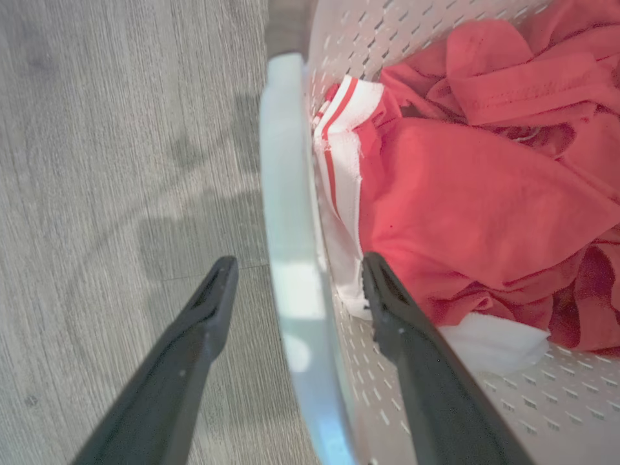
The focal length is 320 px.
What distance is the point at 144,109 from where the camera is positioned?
221 mm

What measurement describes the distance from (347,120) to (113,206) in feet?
0.583

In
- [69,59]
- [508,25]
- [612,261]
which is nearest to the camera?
[508,25]

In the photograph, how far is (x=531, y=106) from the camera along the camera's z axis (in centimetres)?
16.0

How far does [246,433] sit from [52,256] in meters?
0.203

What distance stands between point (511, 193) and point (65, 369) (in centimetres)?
33.2

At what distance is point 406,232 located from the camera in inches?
6.78

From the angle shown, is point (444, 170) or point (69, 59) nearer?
point (444, 170)

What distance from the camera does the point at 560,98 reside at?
0.157m

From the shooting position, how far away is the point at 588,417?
6.11 inches

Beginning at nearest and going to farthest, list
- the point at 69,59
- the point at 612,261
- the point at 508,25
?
the point at 508,25, the point at 612,261, the point at 69,59

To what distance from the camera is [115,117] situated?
0.723 feet

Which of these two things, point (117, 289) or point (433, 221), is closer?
point (433, 221)

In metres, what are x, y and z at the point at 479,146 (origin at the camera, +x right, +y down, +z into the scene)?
(0.090, -0.046, 0.166)

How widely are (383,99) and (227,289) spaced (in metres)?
0.140

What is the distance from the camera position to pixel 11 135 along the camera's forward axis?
21.9 cm

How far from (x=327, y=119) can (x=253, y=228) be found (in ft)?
0.339

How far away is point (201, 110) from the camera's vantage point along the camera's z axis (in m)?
0.224

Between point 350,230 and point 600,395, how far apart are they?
0.164 meters

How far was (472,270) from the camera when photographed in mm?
175

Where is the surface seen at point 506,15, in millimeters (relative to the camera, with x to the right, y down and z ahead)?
(106, -117, 163)

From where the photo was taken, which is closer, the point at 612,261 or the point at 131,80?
the point at 612,261

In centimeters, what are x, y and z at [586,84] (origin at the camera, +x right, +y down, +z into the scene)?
(14.1, -7.5, 15.3)
